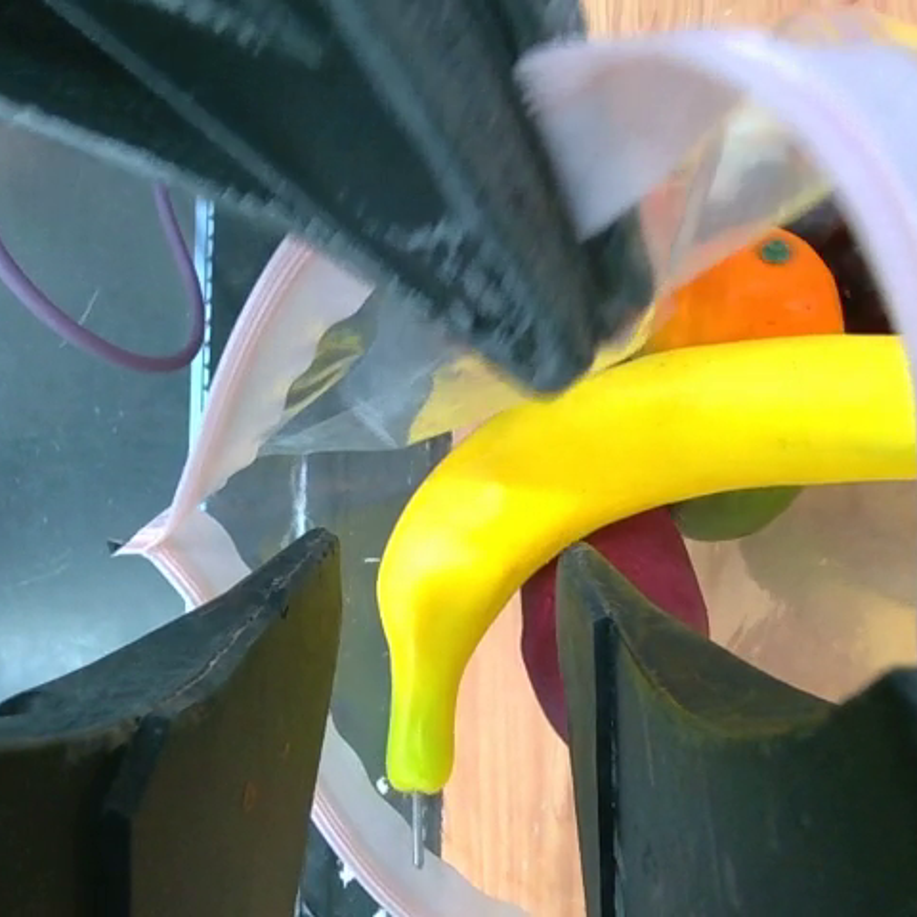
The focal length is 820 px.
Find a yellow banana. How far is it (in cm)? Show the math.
Location: (698, 421)
Opposite edges: (389, 654), (873, 336)
Apparent size = √((873 − 389)² + (654 − 336)²) = 579 px
Physical size ≈ 12.2 cm
Distance = focal length × physical size / apparent size = 820 × 12.2 / 579 = 17.3 cm
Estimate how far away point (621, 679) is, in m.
0.088
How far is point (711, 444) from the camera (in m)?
0.170
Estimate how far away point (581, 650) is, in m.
0.110
